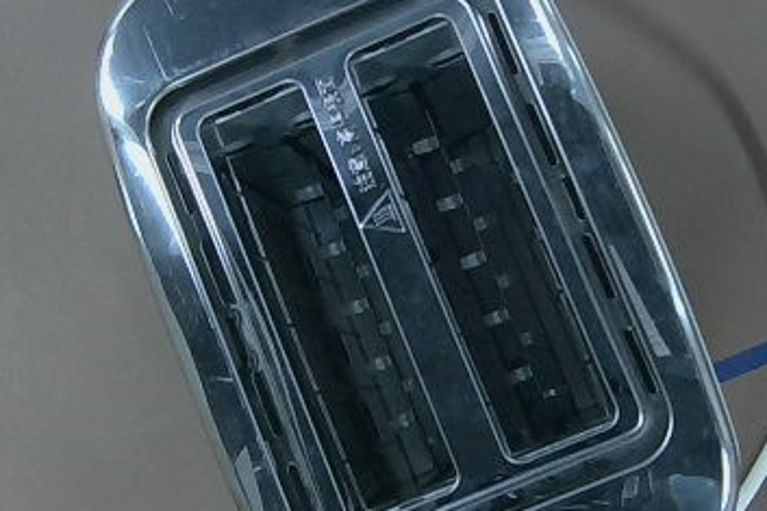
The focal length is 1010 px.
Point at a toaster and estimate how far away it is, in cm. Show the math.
Pixel: (418, 366)
Edges: (188, 376), (637, 188)
Apparent size = sqrt((637 - 188)^2 + (376 - 188)^2) = 487 px
True size ≈ 15.4 cm
Distance from the camera = focal length * true size / apparent size = 1010 * 15.4 / 487 = 31.9 cm
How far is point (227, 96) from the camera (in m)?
0.325
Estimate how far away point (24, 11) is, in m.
0.533
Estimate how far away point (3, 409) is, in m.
0.519
